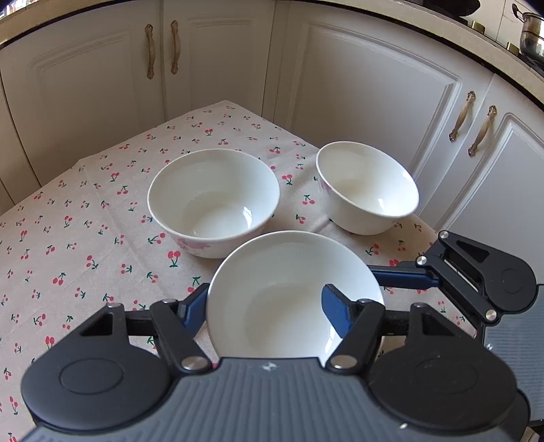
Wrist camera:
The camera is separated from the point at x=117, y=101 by forty-four centimetres.
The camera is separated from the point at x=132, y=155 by twenty-nine centimetres.
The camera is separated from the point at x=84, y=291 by seventeen centimetres.
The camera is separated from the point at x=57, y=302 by sixteen centimetres.
